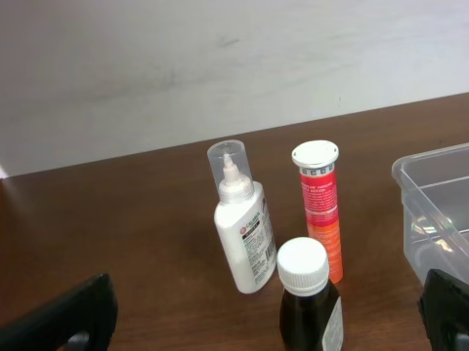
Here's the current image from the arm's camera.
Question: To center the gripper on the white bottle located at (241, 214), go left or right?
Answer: left

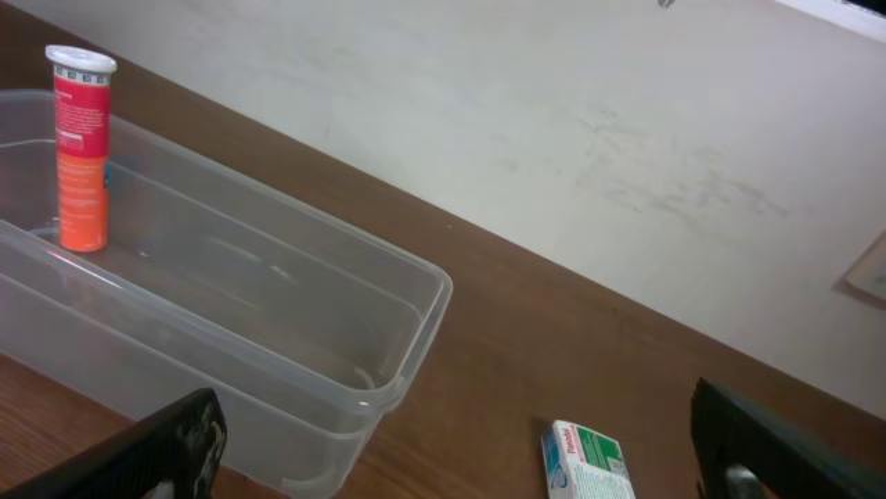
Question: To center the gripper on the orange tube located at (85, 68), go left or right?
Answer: left

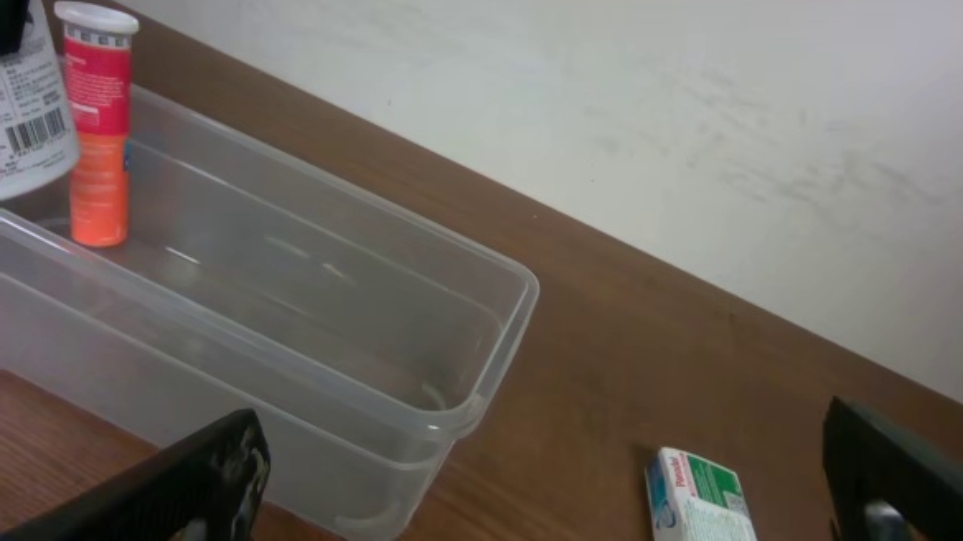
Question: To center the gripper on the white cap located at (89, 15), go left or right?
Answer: left

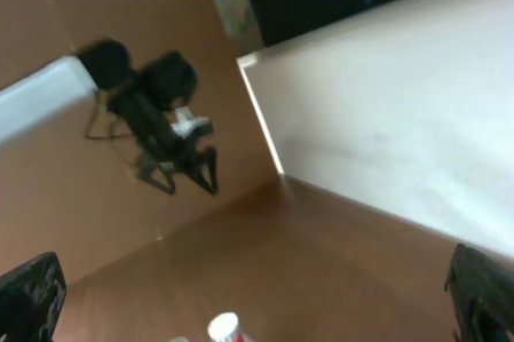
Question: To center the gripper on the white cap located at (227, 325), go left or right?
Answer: left

